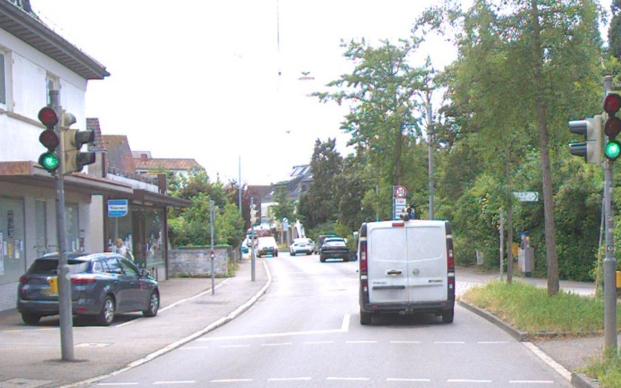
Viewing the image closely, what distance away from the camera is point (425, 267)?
20276 millimetres

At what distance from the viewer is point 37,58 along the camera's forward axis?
28.8 meters

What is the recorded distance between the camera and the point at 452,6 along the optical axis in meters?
21.4

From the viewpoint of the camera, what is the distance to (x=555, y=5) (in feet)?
66.2

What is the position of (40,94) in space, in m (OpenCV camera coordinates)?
(-6.77, -2.39, 29.18)

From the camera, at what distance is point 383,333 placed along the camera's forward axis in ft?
61.6

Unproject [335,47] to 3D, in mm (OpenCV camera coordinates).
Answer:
(1376, -7256, 57777)

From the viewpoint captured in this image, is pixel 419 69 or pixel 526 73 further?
pixel 419 69

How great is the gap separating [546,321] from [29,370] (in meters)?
7.77

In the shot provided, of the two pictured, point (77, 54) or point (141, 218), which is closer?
point (77, 54)

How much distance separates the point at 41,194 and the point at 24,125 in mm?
1879

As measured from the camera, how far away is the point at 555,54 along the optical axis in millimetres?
20206

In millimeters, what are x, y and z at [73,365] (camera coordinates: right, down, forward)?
(-3092, 2168, 14878)

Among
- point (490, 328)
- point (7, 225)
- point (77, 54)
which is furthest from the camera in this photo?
point (77, 54)

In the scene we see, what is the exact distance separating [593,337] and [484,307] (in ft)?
22.9

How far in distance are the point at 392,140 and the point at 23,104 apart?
100 feet

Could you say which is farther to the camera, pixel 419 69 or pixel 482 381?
pixel 419 69

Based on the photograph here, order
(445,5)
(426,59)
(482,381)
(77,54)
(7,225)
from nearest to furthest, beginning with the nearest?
1. (482,381)
2. (445,5)
3. (7,225)
4. (77,54)
5. (426,59)

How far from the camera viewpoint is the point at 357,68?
5536 cm

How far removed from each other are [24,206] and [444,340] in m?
13.7

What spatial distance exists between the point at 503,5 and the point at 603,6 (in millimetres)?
2323

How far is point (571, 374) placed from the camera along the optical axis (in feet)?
40.4

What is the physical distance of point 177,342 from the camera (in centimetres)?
1899
